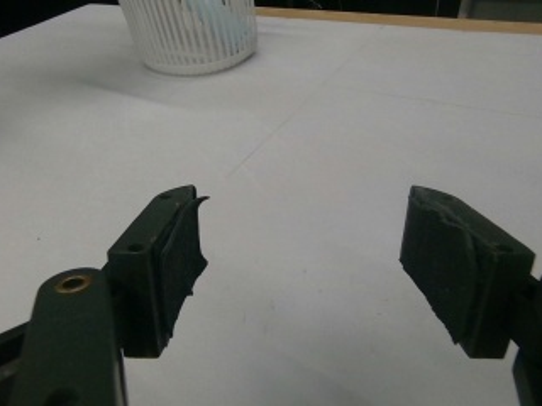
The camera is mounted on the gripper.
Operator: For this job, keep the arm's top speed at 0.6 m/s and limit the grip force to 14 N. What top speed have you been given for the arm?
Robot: The arm's top speed is set to 0.6 m/s.
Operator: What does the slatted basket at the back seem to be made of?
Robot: It seems to be made of plastic.
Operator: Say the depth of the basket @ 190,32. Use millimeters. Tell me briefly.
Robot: Depth: 311 mm.
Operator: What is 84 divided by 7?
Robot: 12
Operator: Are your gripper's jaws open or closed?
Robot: Open
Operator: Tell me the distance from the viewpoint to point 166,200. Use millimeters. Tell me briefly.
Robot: About 91 mm from the camera.
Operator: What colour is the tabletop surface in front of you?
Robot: White
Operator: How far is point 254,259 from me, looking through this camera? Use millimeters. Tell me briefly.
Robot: 179 mm or so.
